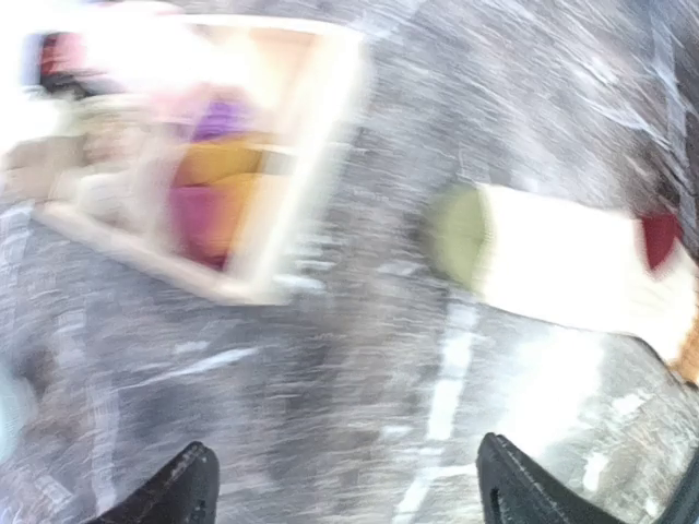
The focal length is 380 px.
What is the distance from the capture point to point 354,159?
231mm

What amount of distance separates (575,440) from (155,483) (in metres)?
0.228

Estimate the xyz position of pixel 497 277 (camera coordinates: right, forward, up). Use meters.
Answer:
(0.092, 0.207, -0.008)

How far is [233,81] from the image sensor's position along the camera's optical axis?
212 millimetres

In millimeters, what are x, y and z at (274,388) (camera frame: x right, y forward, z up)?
(-41, 221, -77)

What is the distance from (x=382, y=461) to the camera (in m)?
0.203

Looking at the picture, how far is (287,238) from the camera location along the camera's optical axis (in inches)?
7.57

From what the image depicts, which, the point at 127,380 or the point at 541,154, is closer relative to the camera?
the point at 541,154

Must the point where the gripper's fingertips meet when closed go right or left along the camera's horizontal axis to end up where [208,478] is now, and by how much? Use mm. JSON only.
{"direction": "left", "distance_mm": 38}

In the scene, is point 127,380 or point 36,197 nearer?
point 36,197

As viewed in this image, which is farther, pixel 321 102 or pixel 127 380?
pixel 127 380

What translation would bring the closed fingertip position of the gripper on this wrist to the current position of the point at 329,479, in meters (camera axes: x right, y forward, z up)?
(-0.009, 0.115, -0.080)

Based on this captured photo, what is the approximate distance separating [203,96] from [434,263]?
0.562 feet

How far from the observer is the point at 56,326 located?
26.0 cm

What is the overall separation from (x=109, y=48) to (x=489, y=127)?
0.776ft

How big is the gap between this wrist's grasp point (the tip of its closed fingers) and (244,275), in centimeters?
10.9

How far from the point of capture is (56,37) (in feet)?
0.679

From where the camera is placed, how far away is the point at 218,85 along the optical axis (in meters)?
0.204

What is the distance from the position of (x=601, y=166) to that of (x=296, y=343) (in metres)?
0.230

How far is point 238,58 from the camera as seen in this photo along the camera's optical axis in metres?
0.208

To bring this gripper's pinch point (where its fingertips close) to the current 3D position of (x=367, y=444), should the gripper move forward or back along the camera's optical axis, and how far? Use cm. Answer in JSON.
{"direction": "forward", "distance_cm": 11.4}

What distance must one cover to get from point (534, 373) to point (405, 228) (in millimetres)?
117

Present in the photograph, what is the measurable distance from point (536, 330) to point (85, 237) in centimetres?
34.2

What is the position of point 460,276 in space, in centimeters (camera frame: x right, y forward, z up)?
(7.0, 21.1, -0.8)

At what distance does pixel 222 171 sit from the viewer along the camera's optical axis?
6.38 inches
